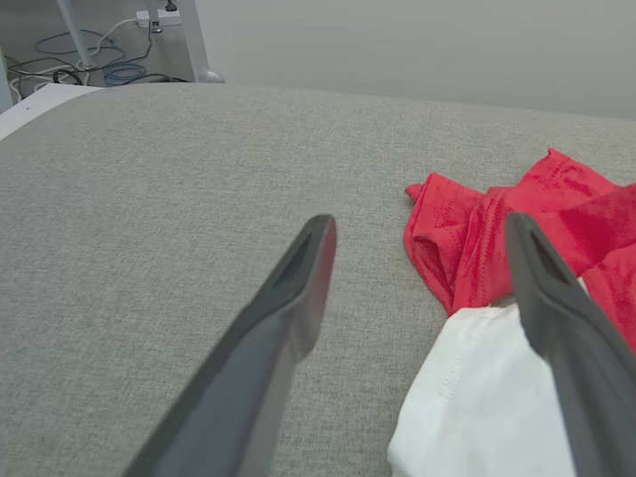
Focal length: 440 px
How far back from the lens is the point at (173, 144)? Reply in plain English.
354 mm from the camera.
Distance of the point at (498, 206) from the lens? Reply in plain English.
234 mm.
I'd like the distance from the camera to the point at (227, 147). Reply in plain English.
Somewhere near 346 mm.
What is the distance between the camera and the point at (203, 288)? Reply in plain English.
The depth is 250 mm.
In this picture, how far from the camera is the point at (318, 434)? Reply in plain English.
193 mm.
